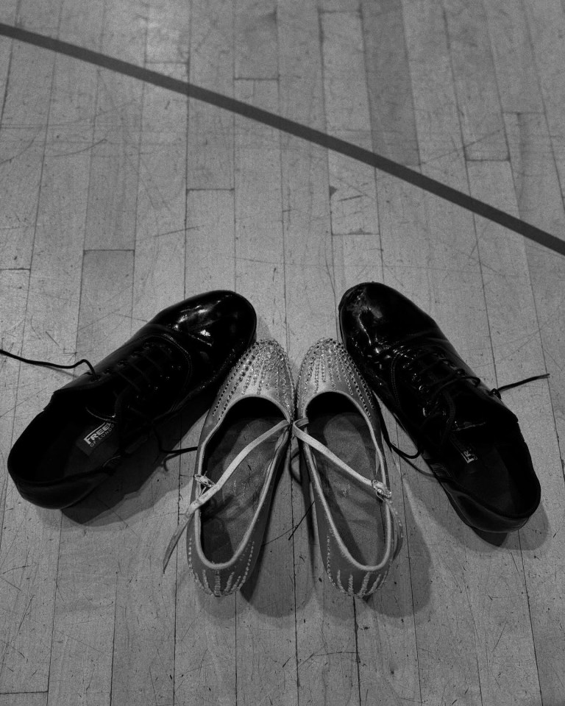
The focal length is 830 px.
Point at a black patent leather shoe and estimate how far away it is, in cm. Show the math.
Location: (441, 408)
Endpoints: (354, 287), (524, 521)
Size in the image = sqrt((524 - 354)**2 + (521 - 287)**2) = 289 px
Physical size ~ 28.4 cm
Depth = focal length * physical size / size in the image = 830 * 28.4 / 289 = 81.6 cm
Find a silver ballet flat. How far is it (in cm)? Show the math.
Location: (346, 471)
Endpoints: (321, 340), (368, 594)
Size in the image = sqrt((368 - 321)**2 + (594 - 340)**2) = 258 px
Physical size ~ 24.6 cm
Depth = focal length * physical size / size in the image = 830 * 24.6 / 258 = 79.1 cm
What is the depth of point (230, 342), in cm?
84.7
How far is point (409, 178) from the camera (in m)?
0.943
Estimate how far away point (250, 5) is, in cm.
101.2
